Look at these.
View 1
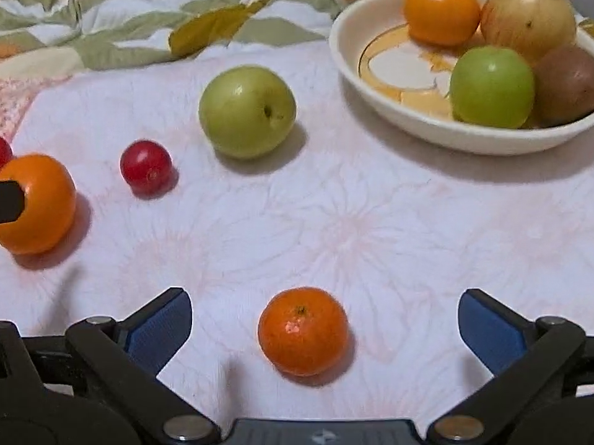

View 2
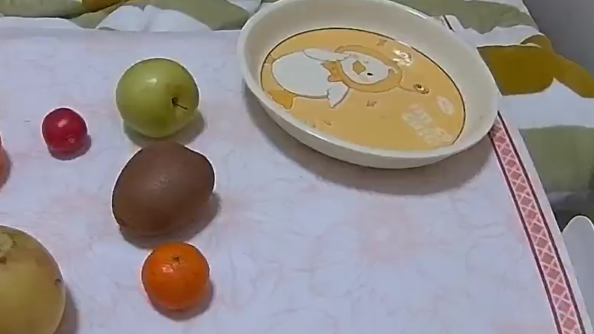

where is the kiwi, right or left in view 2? Left
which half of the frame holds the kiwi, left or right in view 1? Right
